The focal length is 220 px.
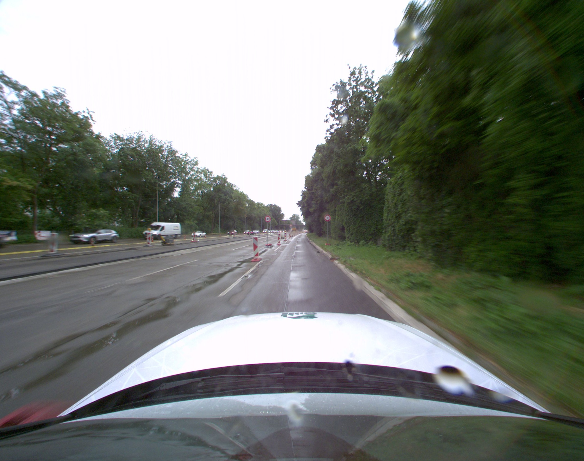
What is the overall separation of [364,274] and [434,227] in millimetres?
2680

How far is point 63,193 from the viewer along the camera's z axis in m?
24.0

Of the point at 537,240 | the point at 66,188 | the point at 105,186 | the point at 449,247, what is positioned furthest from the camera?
the point at 105,186

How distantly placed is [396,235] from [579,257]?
7.68 metres

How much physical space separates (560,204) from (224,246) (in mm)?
21466

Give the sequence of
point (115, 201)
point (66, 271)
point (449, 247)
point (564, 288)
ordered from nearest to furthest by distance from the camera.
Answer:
1. point (564, 288)
2. point (449, 247)
3. point (66, 271)
4. point (115, 201)

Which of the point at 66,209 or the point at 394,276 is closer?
the point at 394,276

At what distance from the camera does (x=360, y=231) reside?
19798 millimetres

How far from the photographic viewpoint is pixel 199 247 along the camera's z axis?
66.2 ft

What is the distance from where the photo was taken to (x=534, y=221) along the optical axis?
4982 mm

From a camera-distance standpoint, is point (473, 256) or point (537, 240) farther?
point (473, 256)

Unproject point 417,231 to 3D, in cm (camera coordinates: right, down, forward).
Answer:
(408, 8, 734)

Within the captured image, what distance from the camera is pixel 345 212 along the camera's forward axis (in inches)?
858

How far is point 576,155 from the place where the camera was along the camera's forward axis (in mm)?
3636

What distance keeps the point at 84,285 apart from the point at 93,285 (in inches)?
14.4

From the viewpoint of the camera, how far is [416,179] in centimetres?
840

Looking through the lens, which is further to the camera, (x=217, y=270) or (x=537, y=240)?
(x=217, y=270)

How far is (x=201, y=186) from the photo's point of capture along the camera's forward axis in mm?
47475

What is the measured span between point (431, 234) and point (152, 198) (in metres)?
42.9

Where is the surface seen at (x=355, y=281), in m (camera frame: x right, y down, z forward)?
(1.72, 1.48, 6.30)

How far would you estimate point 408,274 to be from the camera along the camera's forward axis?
622cm

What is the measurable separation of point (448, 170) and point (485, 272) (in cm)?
360

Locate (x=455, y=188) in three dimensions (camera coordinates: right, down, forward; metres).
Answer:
(5.14, -1.29, 7.07)
